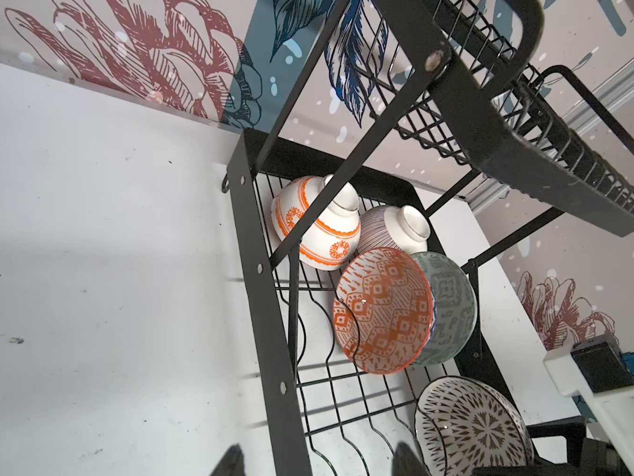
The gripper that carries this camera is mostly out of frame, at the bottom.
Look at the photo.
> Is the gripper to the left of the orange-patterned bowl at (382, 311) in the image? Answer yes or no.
yes
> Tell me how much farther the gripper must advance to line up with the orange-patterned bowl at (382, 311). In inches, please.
approximately 9.5 inches
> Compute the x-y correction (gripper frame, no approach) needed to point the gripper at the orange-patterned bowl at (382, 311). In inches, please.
right by 3.1 inches / down by 4.2 inches
